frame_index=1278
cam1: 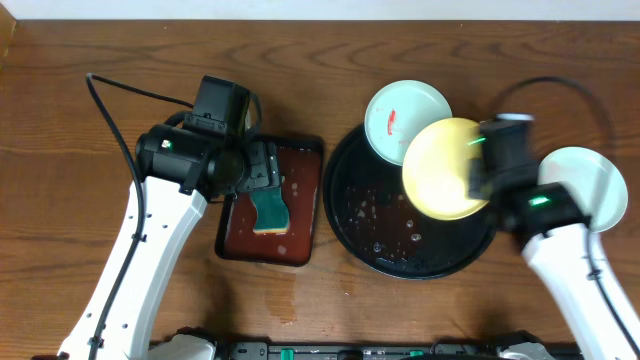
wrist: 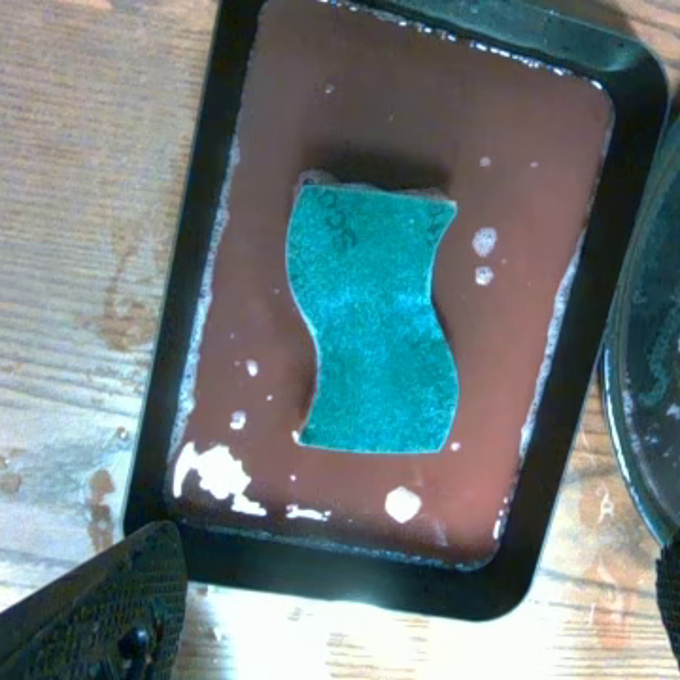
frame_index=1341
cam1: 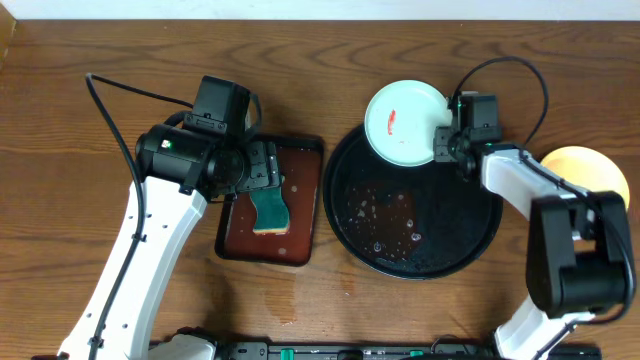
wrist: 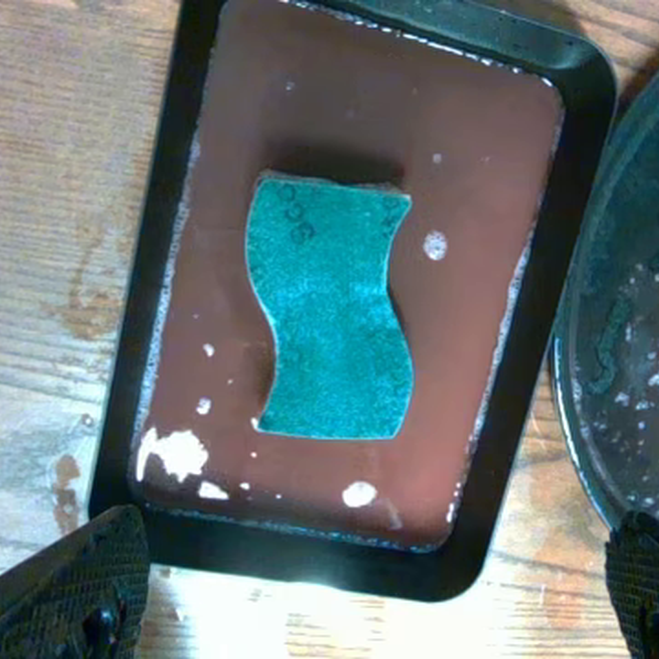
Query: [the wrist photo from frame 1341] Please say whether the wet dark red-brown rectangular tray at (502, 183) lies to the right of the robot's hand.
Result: Yes.
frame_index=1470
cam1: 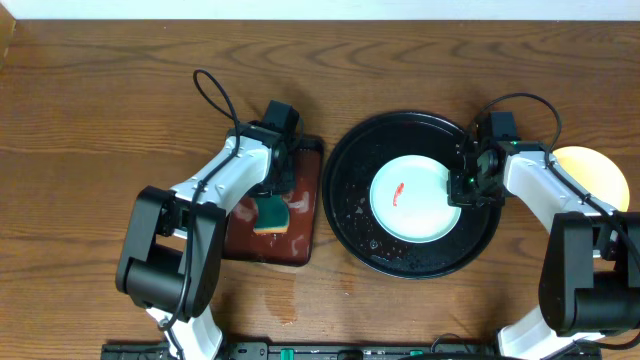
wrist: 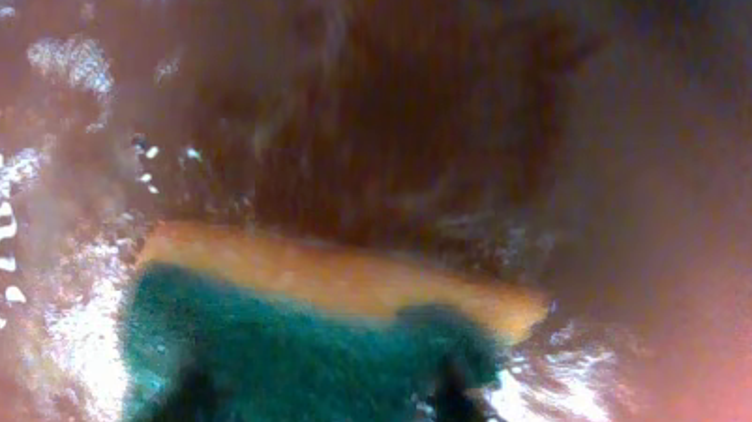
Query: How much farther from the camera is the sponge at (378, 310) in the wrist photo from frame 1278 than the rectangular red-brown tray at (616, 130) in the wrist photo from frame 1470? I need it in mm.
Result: 183 millimetres.
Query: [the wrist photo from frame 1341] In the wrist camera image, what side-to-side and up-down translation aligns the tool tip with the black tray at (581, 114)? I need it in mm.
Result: Right: 99 millimetres, up: 40 millimetres.
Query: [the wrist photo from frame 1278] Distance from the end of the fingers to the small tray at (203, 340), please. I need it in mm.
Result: 219 millimetres.
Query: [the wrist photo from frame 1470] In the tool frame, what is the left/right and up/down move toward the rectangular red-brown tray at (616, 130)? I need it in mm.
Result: Right: 42 millimetres, up: 42 millimetres.
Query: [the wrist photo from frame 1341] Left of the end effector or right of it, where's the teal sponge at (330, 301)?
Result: Left.
